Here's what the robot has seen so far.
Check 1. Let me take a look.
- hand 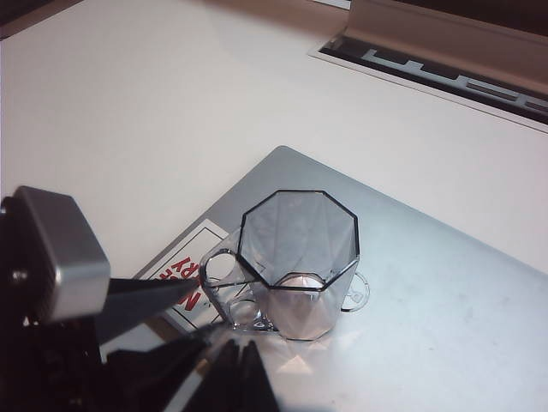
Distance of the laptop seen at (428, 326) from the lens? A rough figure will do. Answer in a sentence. From the viewpoint of this photo, the laptop seen at (428, 326) is 31 cm away.
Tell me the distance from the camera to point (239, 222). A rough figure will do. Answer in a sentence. The estimated depth of point (239, 222) from the camera is 39 cm.
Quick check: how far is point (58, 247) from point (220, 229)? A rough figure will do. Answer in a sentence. Measured point to point, point (58, 247) and point (220, 229) are 24 cm apart.
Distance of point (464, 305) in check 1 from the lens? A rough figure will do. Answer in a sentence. The estimated depth of point (464, 305) in check 1 from the camera is 32 cm.
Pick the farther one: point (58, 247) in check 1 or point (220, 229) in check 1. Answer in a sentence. Between point (220, 229) in check 1 and point (58, 247) in check 1, the one that lies farther from the camera is point (220, 229) in check 1.
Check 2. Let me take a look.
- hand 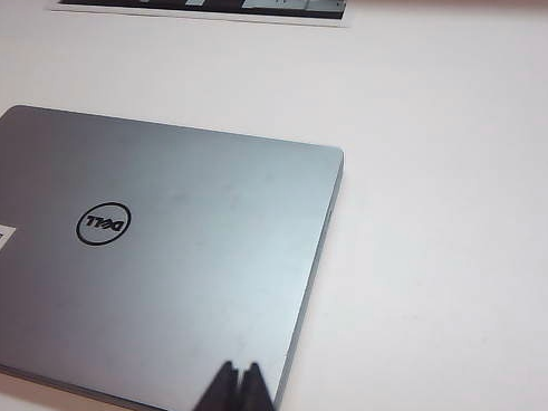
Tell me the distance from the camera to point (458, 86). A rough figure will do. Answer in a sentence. From the viewpoint of this photo, point (458, 86) is 48 cm away.
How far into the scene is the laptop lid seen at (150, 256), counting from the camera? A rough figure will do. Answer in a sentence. The laptop lid seen at (150, 256) appears at a camera distance of 36 cm.
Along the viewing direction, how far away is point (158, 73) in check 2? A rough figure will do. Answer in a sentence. The camera's distance to point (158, 73) in check 2 comes out to 54 cm.
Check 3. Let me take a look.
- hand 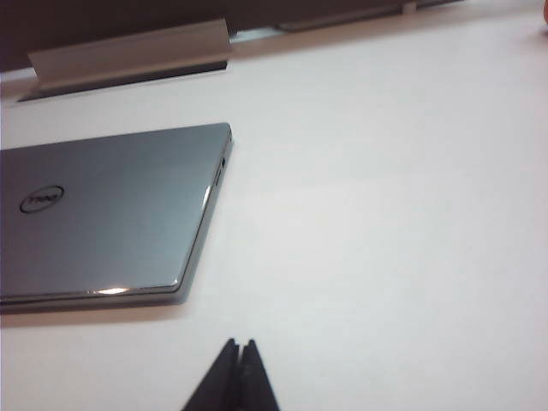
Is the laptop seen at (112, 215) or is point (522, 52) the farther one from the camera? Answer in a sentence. From the camera's viewpoint, the farther of the laptop seen at (112, 215) and point (522, 52) is point (522, 52).
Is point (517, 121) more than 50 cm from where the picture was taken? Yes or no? no
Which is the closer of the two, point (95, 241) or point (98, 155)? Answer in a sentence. Of point (95, 241) and point (98, 155), the lower depth value goes to point (95, 241).
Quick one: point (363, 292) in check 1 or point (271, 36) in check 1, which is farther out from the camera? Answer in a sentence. Checking point (271, 36) in check 1 against point (363, 292) in check 1, the farther from the camera turns out to be point (271, 36) in check 1.
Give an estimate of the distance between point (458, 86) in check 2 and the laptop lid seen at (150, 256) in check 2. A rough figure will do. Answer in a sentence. As the crow flies, point (458, 86) in check 2 to the laptop lid seen at (150, 256) in check 2 is 32 cm.
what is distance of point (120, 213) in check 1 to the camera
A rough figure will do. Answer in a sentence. The camera's distance to point (120, 213) in check 1 comes out to 43 cm.
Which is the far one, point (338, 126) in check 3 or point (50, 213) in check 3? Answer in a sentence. Of point (338, 126) in check 3 and point (50, 213) in check 3, the one farther from the camera is point (338, 126) in check 3.
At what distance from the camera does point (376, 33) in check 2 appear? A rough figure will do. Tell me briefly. Point (376, 33) in check 2 is at a depth of 55 cm.
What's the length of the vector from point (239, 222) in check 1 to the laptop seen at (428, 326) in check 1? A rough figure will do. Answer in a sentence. distance from point (239, 222) in check 1 to the laptop seen at (428, 326) in check 1 is roughly 19 cm
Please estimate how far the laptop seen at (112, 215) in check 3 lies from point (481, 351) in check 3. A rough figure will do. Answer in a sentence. Going straight from the laptop seen at (112, 215) in check 3 to point (481, 351) in check 3 covers 28 cm.
